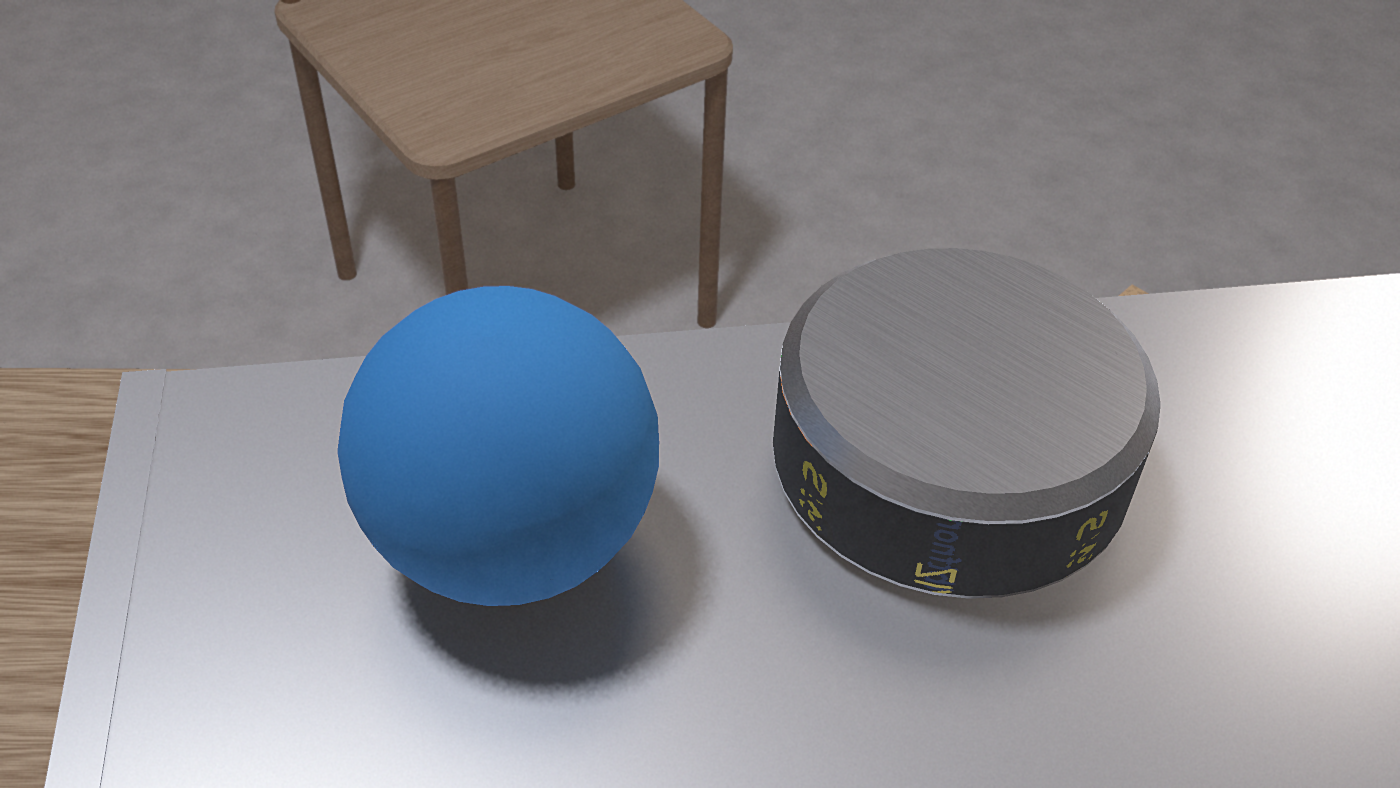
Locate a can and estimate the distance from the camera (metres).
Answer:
[962,421], 0.311 metres

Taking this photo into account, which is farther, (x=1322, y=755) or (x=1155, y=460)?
(x=1155, y=460)

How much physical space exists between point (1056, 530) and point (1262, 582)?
5.9 centimetres

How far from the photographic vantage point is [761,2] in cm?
268.1

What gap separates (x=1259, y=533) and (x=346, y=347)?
181.1cm

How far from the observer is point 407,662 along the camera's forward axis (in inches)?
12.07

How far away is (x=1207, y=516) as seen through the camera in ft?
1.11

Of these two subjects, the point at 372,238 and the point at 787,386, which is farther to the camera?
the point at 372,238

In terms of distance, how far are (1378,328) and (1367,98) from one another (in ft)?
7.86

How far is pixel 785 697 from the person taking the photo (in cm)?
30.3

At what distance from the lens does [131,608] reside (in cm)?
31.4

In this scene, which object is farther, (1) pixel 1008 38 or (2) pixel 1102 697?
(1) pixel 1008 38

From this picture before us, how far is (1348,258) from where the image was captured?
2.22m

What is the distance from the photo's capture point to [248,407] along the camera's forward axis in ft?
1.17

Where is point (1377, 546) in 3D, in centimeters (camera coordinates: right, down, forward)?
(15.6, 3.5, 33.5)

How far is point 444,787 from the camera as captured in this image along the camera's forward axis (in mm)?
287

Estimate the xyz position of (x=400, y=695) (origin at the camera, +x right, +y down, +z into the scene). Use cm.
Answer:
(-6.2, 6.3, 30.1)

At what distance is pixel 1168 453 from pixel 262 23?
2.50 m
